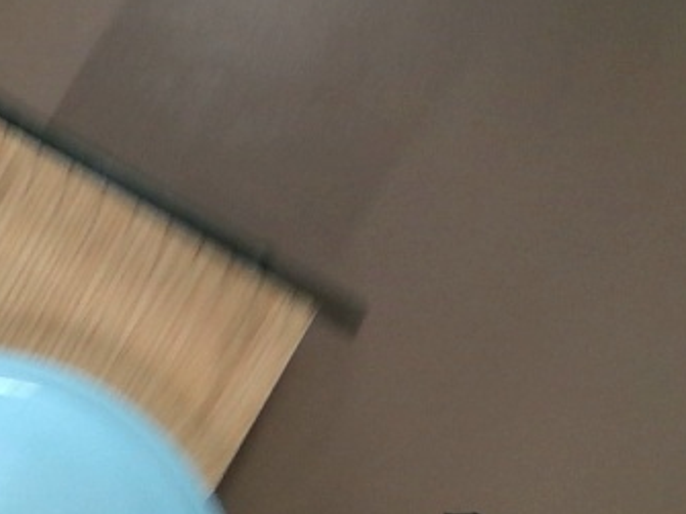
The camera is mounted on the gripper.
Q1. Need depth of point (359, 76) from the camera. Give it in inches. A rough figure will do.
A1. Roughly 17 inches.

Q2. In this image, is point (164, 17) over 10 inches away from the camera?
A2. yes

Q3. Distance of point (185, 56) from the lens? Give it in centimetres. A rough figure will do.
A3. Its depth is about 42 centimetres.

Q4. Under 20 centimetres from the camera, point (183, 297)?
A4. no

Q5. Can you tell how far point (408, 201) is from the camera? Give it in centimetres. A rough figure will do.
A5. It's roughly 44 centimetres from the lens.

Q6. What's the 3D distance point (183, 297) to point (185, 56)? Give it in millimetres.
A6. I'd say 203 millimetres.

